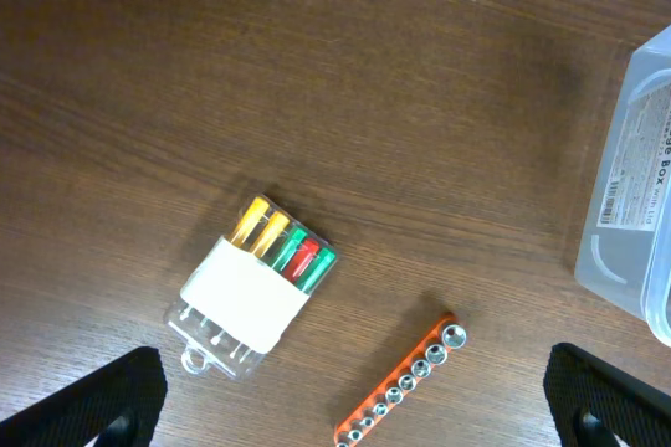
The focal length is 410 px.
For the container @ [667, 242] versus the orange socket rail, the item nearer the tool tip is the container.
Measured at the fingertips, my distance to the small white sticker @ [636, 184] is 198 millimetres.
